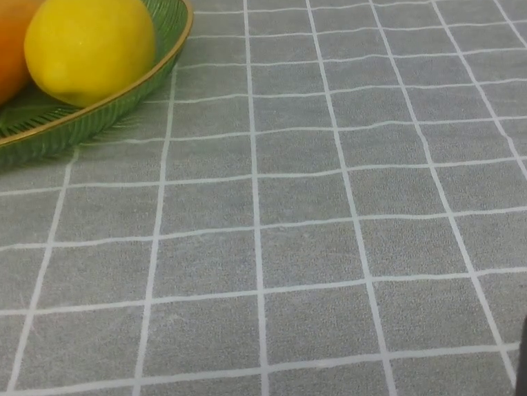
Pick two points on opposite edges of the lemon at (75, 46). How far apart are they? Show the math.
Actual span ≈ 7.6 cm
Edges: (29, 70), (148, 10)
Apparent span = √((148 - 29)² + (70 - 10)²) = 133 px
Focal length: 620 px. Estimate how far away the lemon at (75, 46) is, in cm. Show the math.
Depth = focal length · actual span / apparent span = 620 · 7.6 / 133 = 35.4 cm
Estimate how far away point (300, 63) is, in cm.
41.7
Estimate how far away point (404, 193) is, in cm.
32.1
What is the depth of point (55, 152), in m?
0.34
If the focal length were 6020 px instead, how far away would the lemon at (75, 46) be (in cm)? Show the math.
Depth = focal length · actual span / apparent span = 6020 · 7.6 / 133 = 344.0 cm
